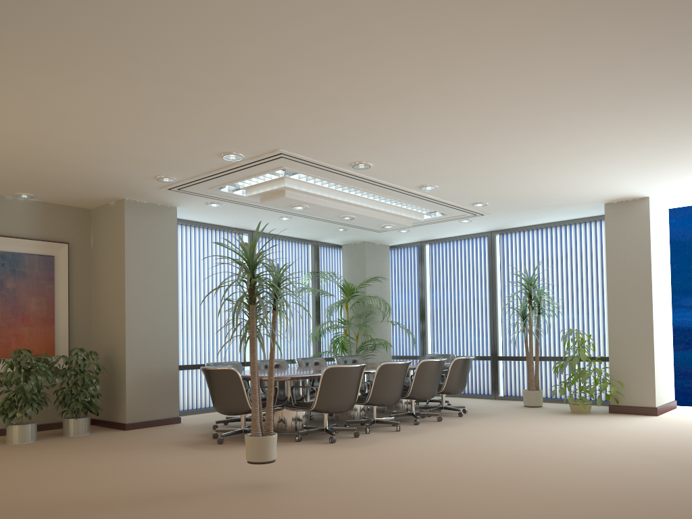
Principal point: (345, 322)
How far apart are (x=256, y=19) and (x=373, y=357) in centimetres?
860

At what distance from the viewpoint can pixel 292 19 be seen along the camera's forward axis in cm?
354

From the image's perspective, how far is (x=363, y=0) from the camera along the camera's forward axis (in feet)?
11.0

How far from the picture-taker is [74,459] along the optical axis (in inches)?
231

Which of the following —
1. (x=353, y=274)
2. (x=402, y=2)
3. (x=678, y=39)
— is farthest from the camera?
(x=353, y=274)

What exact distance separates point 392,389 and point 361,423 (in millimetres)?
639

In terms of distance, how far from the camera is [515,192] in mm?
7896

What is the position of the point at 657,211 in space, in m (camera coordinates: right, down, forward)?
(4.49, -1.61, 8.59)

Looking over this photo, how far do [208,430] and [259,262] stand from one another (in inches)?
149

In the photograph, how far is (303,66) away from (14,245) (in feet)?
17.5

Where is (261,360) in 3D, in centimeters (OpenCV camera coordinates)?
(-122, 54, 862)

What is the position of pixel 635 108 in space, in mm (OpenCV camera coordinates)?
(2450, -1814, 5041)

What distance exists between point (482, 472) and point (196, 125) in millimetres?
3882

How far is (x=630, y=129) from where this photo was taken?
555 centimetres

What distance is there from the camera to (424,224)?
32.7 ft

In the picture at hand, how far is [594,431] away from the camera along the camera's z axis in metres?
6.99

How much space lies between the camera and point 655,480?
15.1 ft

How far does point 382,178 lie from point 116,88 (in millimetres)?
3396

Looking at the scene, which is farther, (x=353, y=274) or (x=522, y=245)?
(x=353, y=274)

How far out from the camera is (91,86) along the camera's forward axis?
14.5 ft

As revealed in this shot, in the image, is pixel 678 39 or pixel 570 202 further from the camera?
pixel 570 202

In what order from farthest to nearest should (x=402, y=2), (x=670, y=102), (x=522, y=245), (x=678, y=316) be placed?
(x=678, y=316), (x=522, y=245), (x=670, y=102), (x=402, y=2)
